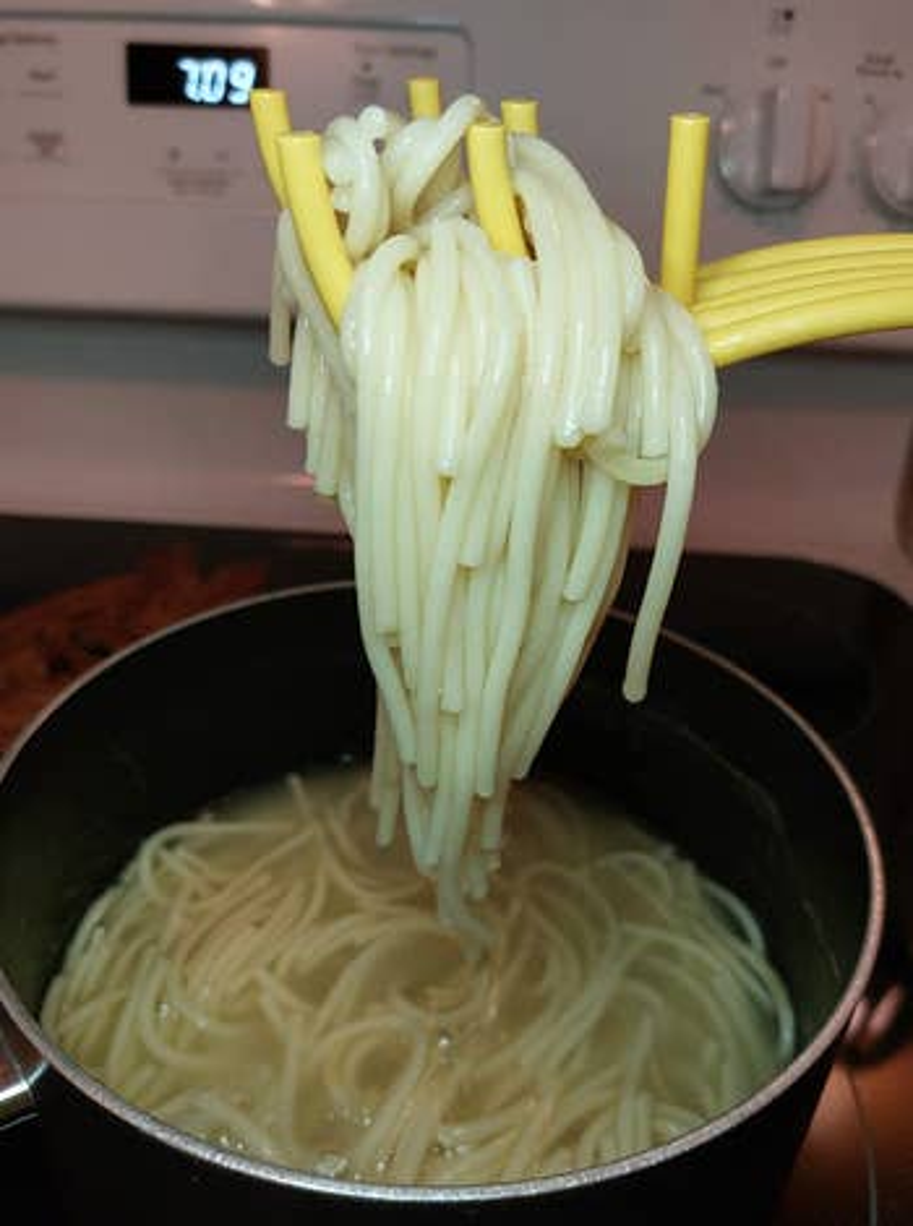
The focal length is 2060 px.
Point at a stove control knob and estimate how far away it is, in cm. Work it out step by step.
Pixel: (776, 144)
Edges: (739, 199), (817, 87)
Apparent size = √((817 − 739)² + (199 − 87)²) = 136 px
Real size ≈ 5.9 cm
Depth = focal length × real size ÷ apparent size = 2060 × 5.9 ÷ 136 = 89.4 cm
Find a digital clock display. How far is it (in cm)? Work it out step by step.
Pixel: (194, 74)
Edges: (129, 74), (267, 74)
Apparent size = 267 − 129 = 138 px
Real size ≈ 6.1 cm
Depth = focal length × real size ÷ apparent size = 2060 × 6.1 ÷ 138 = 91.1 cm
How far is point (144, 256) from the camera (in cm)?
94.1
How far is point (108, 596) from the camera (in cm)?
96.5
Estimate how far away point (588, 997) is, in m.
0.861
